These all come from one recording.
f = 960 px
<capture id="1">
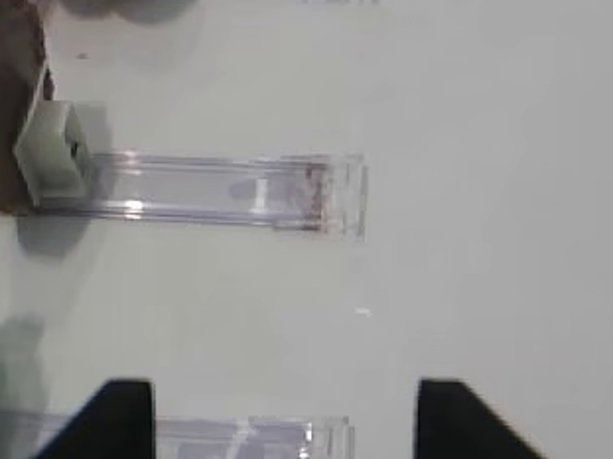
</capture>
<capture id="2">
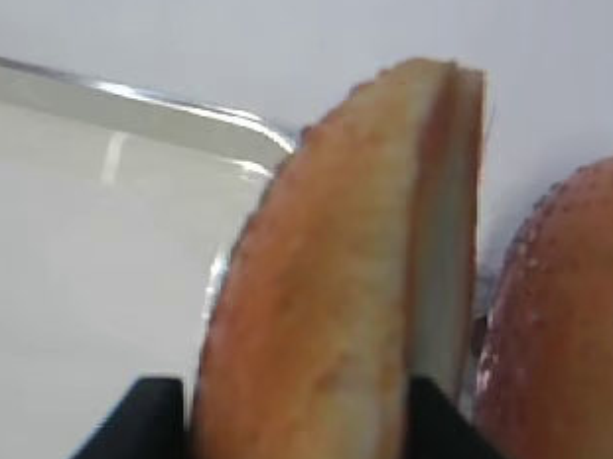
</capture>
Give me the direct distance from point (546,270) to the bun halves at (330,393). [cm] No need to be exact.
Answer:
11
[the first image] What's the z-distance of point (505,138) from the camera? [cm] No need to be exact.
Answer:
43
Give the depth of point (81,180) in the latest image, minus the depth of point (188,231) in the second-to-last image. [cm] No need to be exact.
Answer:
-12
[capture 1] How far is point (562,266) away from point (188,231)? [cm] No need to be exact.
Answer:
15
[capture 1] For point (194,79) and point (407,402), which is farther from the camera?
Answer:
point (194,79)
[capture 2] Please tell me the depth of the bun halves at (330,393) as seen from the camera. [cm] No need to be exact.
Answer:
9
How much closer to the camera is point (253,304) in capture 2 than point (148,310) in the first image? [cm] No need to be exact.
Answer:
27
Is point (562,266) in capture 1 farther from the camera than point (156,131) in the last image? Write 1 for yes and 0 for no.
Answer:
1
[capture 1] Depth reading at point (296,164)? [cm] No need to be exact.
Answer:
42
